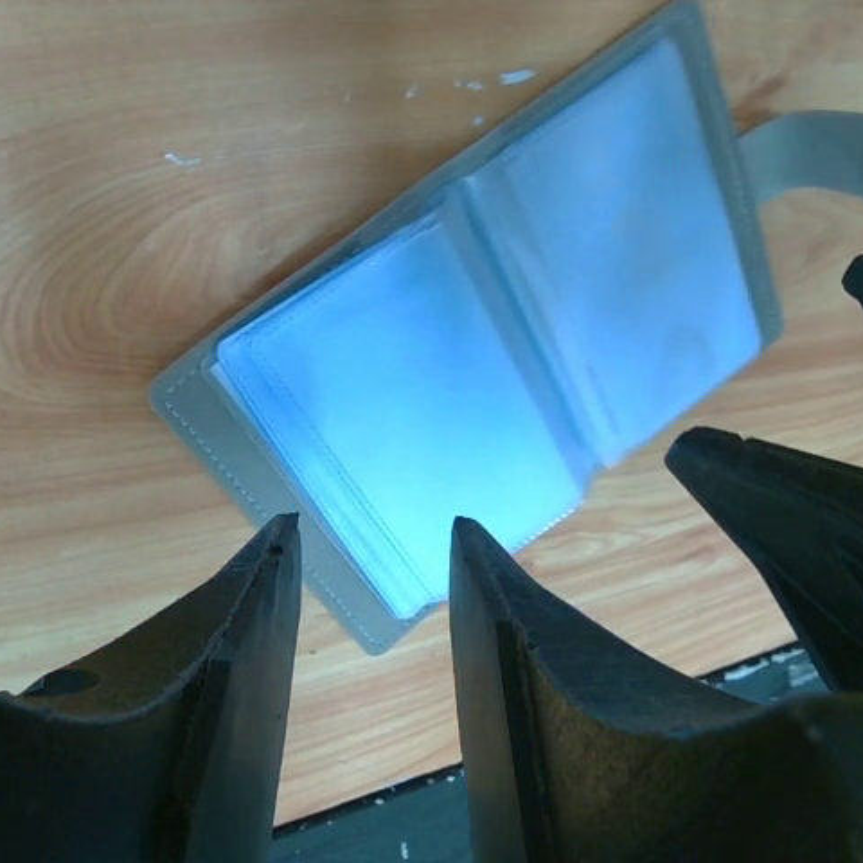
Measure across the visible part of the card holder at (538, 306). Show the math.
Actual size ≈ 18.1 cm
Opposite edges: (259, 520), (804, 121)
Size in the image = √((804 - 259)² + (520 - 121)²) = 675 px
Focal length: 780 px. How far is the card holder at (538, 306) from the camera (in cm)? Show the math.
Distance from the camera = focal length · actual size / size in the image = 780 · 18.1 / 675 = 20.9 cm
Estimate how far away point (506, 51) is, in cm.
17.5
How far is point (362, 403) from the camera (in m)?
0.186
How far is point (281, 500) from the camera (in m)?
0.190
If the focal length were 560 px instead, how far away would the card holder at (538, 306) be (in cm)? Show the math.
Distance from the camera = focal length · actual size / size in the image = 560 · 18.1 / 675 = 15.0 cm
